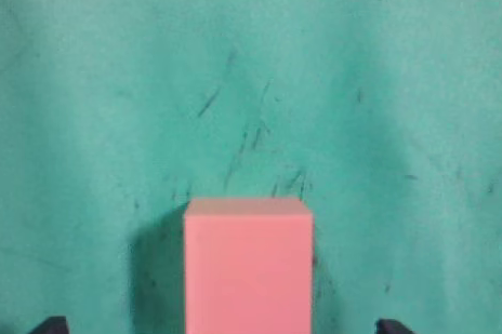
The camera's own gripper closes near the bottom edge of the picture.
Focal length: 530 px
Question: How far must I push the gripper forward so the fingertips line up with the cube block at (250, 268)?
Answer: 0.7cm

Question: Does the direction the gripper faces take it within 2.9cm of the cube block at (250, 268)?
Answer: yes

